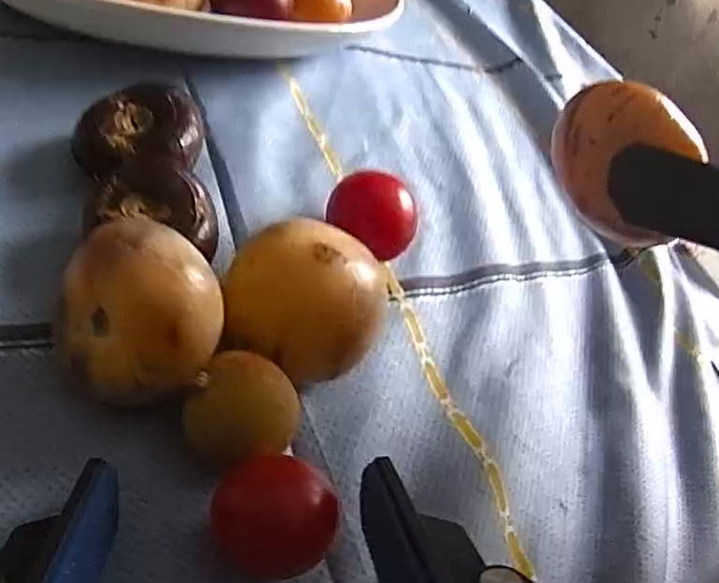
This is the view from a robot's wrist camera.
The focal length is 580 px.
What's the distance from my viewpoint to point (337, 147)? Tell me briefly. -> Somewhere near 239 millimetres.
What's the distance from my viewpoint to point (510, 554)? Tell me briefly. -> Somewhere near 146 millimetres.
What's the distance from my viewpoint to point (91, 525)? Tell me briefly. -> Somewhere near 85 millimetres.
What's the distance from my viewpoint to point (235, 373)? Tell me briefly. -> Somewhere near 127 millimetres.
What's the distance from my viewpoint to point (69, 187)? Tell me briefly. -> Somewhere near 170 millimetres.
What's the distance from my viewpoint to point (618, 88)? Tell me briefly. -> Somewhere near 127 millimetres.
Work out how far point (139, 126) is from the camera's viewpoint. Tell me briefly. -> 174 millimetres or so.
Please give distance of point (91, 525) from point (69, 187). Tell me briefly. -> ~125 millimetres
